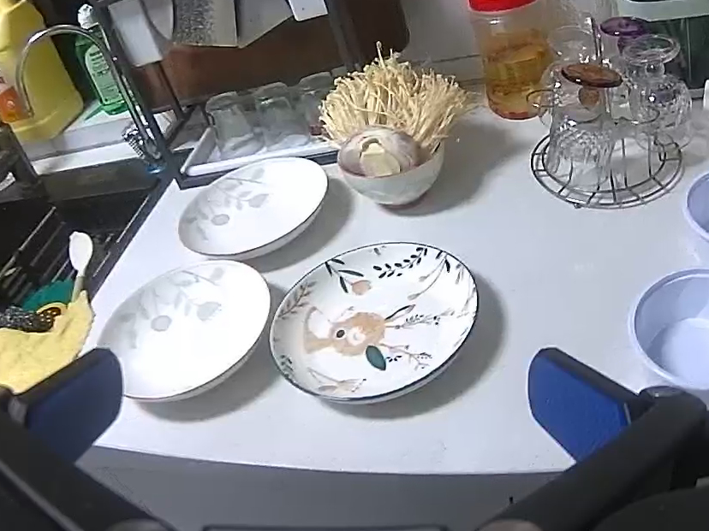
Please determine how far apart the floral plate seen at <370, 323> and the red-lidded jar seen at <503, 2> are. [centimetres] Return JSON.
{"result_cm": 41.4}
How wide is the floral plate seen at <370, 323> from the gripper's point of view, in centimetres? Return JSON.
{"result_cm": 18.4}
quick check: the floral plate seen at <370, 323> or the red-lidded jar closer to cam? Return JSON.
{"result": "floral plate"}
